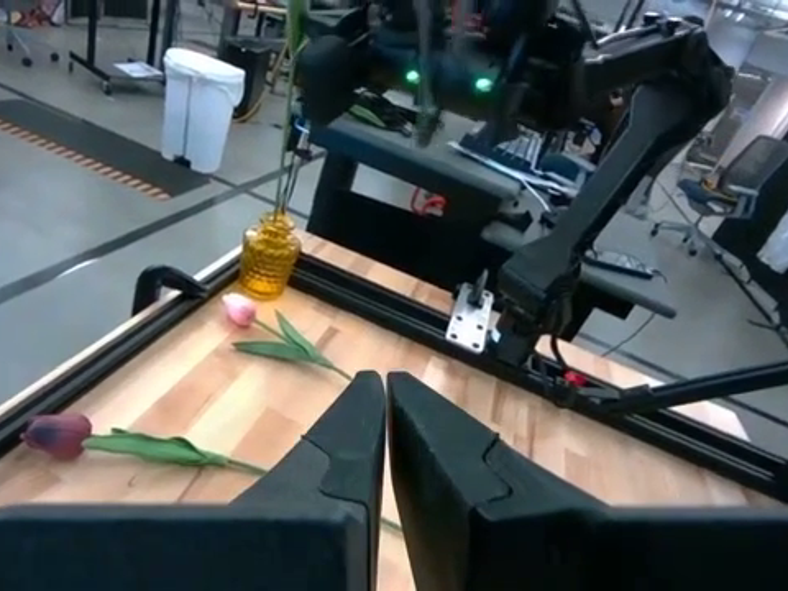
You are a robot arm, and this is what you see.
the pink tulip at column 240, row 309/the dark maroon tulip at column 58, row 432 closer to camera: dark maroon tulip
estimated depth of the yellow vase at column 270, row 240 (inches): 26
